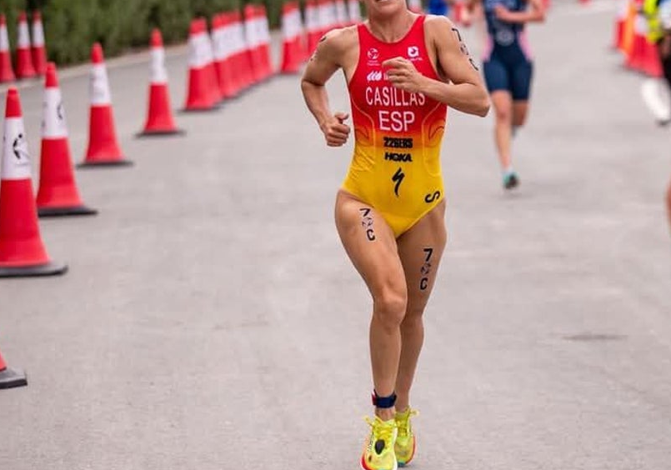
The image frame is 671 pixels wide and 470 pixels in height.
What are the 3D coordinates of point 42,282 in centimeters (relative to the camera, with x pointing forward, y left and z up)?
(1249, 170, -28)

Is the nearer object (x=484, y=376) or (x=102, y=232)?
(x=484, y=376)

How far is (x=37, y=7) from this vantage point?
28.6 meters

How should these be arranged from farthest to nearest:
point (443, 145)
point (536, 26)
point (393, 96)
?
point (536, 26), point (443, 145), point (393, 96)

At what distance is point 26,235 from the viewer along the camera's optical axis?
40.9 ft

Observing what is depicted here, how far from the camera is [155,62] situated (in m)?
20.7

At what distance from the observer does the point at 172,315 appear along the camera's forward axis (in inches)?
448

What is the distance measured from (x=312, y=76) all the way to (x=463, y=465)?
1601 millimetres

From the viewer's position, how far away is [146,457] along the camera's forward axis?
812 cm

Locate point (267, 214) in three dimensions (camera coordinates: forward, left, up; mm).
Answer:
(15384, 484, 147)

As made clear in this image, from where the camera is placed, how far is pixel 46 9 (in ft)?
93.8

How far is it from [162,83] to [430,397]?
11.7 metres

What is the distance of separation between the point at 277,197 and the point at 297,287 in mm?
4190

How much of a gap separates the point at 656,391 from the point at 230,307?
3038 millimetres

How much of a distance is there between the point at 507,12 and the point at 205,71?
317 inches

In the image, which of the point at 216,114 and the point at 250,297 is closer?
the point at 250,297

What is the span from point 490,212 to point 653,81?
14136 mm

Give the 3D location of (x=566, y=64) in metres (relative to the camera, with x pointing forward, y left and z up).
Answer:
(32.81, -3.54, 2.62)

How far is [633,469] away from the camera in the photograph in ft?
25.6

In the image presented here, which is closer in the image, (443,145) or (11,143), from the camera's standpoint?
(11,143)

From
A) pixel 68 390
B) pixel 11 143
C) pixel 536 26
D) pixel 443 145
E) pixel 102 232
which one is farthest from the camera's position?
pixel 536 26

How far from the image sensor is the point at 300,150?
19856 millimetres

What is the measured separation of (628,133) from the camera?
2163cm
